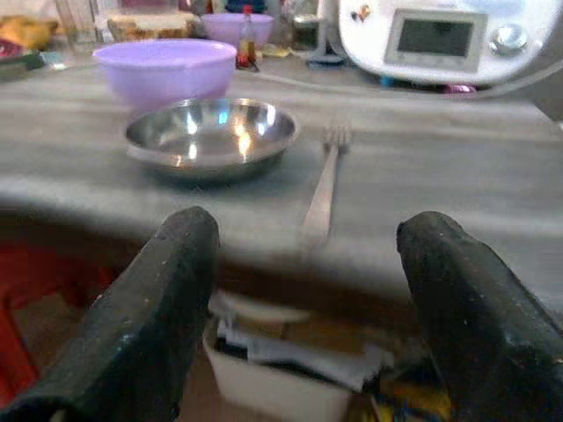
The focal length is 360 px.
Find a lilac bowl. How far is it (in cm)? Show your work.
Pixel: (153, 74)
Edges: (107, 79), (234, 66)
Apparent span = √((234 − 107)² + (79 − 66)²) = 128 px
Real span ≈ 11.6 cm
Distance = focal length × real span / apparent span = 360 × 11.6 / 128 = 32.6 cm
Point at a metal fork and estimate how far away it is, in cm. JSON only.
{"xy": [315, 228], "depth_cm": 20.9}
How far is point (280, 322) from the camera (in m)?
0.708
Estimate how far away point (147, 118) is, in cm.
28.7
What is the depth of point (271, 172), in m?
0.266
